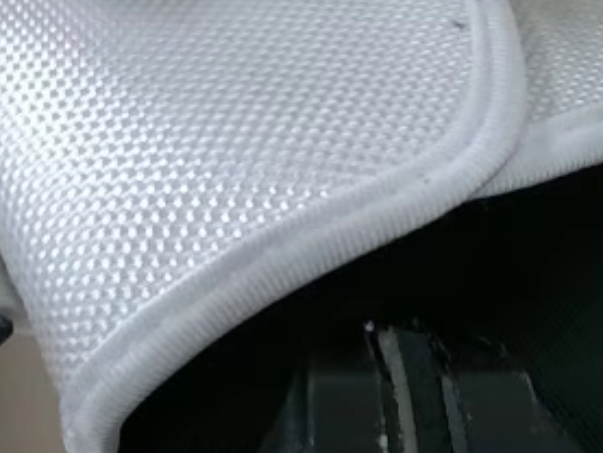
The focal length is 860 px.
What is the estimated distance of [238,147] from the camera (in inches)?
3.77

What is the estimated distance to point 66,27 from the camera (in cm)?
11.5

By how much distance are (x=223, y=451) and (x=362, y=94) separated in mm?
43

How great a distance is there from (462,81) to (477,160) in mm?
11

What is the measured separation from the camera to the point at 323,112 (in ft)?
0.32

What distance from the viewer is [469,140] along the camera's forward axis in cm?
9.2

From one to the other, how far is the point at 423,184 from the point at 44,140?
46 millimetres

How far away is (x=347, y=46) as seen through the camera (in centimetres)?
10.6

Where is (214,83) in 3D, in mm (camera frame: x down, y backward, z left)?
(-17, -103, 10)

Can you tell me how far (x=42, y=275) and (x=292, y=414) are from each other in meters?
0.04

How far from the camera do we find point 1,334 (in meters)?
0.10

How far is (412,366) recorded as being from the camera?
0.07 meters

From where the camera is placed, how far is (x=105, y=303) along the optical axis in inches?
3.55

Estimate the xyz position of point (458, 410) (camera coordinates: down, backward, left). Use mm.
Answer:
(15, -70, -13)

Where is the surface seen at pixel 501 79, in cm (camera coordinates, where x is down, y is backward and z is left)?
(-1.7, -9.7, -2.3)

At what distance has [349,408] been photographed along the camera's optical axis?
0.234 feet

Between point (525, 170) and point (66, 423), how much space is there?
2.33 inches
